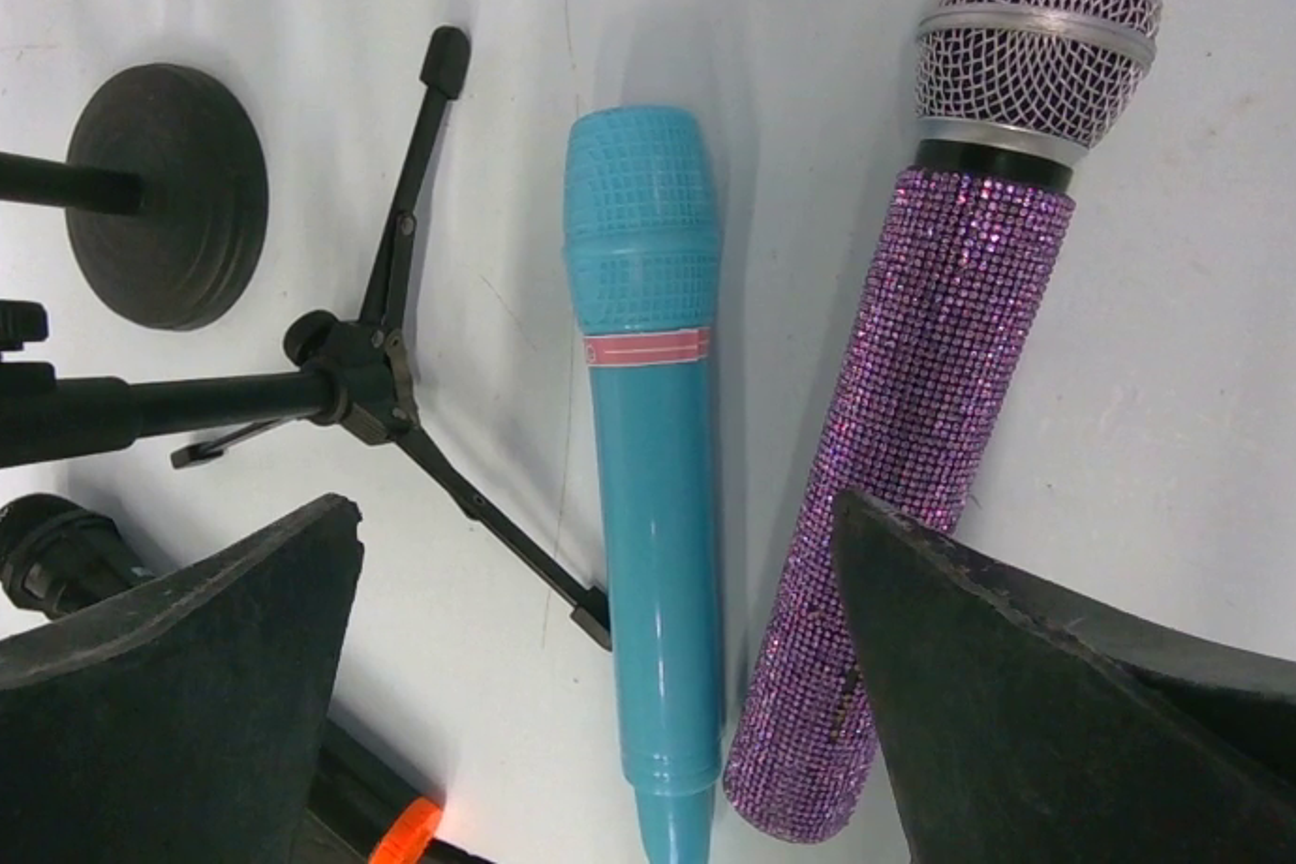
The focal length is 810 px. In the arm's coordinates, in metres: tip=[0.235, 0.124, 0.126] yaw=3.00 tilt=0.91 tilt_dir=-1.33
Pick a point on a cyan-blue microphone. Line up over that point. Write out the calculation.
Cyan-blue microphone: at (641, 252)
Spot straight below the gripper: (756, 450)
Offset right in the picture ≈ -0.020 m
Offset up in the picture ≈ 0.057 m
Picture right, in the arm's axes = (cos(yaw), sin(yaw)) = (cos(3.00), sin(3.00)) = (-0.990, 0.141)
Picture up, in the arm's axes = (-sin(yaw), cos(yaw)) = (-0.141, -0.990)
Move = offset right × picture right + offset up × picture up = -0.020 × (-0.990, 0.141) + 0.057 × (-0.141, -0.990) = (0.012, -0.059) m
Target = tip + move = (0.235, 0.124) + (0.012, -0.059) = (0.247, 0.065) m
Length of the move = √(0.012² + (-0.059)²) = 0.060 m
Lined up to begin with (within 0.02 m)? 0.060 ≥ 0.02, so no
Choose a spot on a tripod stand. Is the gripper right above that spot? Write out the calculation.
Tripod stand: at (0, 414)
Spot straight below the gripper: (756, 450)
Offset right in the picture ≈ -0.119 m
Offset up in the picture ≈ 0.016 m
Picture right, in the arm's axes = (cos(yaw), sin(yaw)) = (cos(3.00), sin(3.00)) = (-0.990, 0.141)
Picture up, in the arm's axes = (-sin(yaw), cos(yaw)) = (-0.141, -0.990)
Move = offset right × picture right + offset up × picture up = -0.119 × (-0.990, 0.141) + 0.016 × (-0.141, -0.990) = (0.116, -0.033) m
Target = tip + move = (0.235, 0.124) + (0.116, -0.033) = (0.351, 0.091) m
Length of the move = √(0.116² + (-0.033)²) = 0.121 m
Lined up (within 0.02 m)? 0.121 ≥ 0.02, so no
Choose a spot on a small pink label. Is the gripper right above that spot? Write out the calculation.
Small pink label: at (647, 348)
Spot straight below the gripper: (756, 450)
Offset right in the picture ≈ -0.021 m
Offset up in the picture ≈ 0.031 m
Picture right, in the arm's axes = (cos(yaw), sin(yaw)) = (cos(3.00), sin(3.00)) = (-0.990, 0.141)
Picture up, in the arm's axes = (-sin(yaw), cos(yaw)) = (-0.141, -0.990)
Move = offset right × picture right + offset up × picture up = -0.021 × (-0.990, 0.141) + 0.031 × (-0.141, -0.990) = (0.016, -0.034) m
Target = tip + move = (0.235, 0.124) + (0.016, -0.034) = (0.251, 0.090) m
Length of the move = √(0.016² + (-0.034)²) = 0.038 m
Lined up (within 0.02 m)? 0.038 ≥ 0.02, so no
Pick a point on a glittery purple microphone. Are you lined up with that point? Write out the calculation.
Glittery purple microphone: at (1039, 29)
Spot straight below the gripper: (756, 450)
Offset right in the picture ≈ 0.073 m
Offset up in the picture ≈ 0.096 m
Picture right, in the arm's axes = (cos(yaw), sin(yaw)) = (cos(3.00), sin(3.00)) = (-0.990, 0.141)
Picture up, in the arm's axes = (-sin(yaw), cos(yaw)) = (-0.141, -0.990)
Move = offset right × picture right + offset up × picture up = 0.073 × (-0.990, 0.141) + 0.096 × (-0.141, -0.990) = (-0.086, -0.085) m
Target = tip + move = (0.235, 0.124) + (-0.086, -0.085) = (0.149, 0.039) m
Length of the move = √((-0.086)² + (-0.085)²) = 0.121 m
Lined up (within 0.02 m)? 0.121 ≥ 0.02, so no
